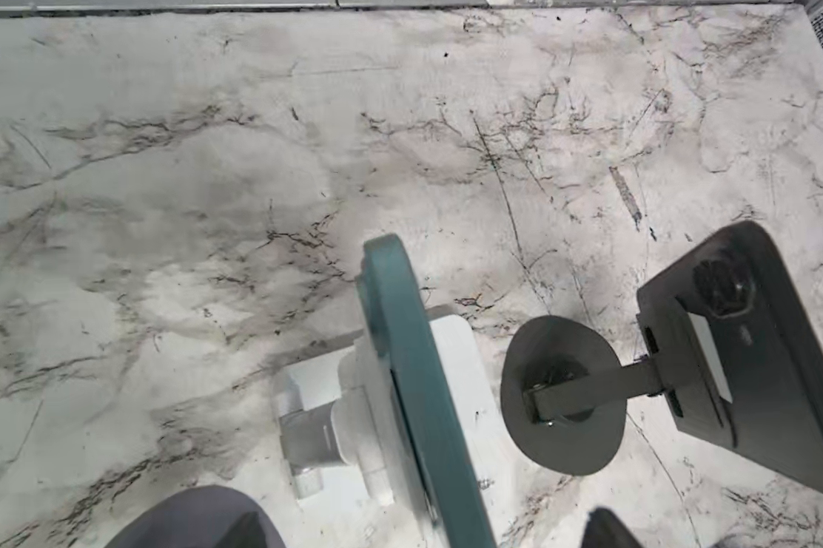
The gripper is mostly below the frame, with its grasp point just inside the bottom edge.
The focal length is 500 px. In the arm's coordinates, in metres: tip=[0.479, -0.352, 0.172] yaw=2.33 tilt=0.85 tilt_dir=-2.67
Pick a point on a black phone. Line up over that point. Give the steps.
Black phone: at (753, 397)
Spot straight below the gripper: (417, 544)
Gap right in the image ≈ 0.119 m
Gap up in the image ≈ 0.030 m
Image right, in the arm's axes = (cos(yaw), sin(yaw)) = (cos(2.33), sin(2.33)) = (-0.688, 0.725)
Image up, in the arm's axes = (-sin(yaw), cos(yaw)) = (-0.725, -0.688)
Move = gap right × image right + gap up × image up = 0.119 × (-0.688, 0.725) + 0.030 × (-0.725, -0.688) = (-0.104, 0.066) m
Target = tip + move = (0.479, -0.352) + (-0.104, 0.066) = (0.375, -0.286) m
Distance to move = √((-0.104)² + 0.066²) = 0.123 m
Lined up before moving (within 0.02 m)? 0.123 ≥ 0.02, so no
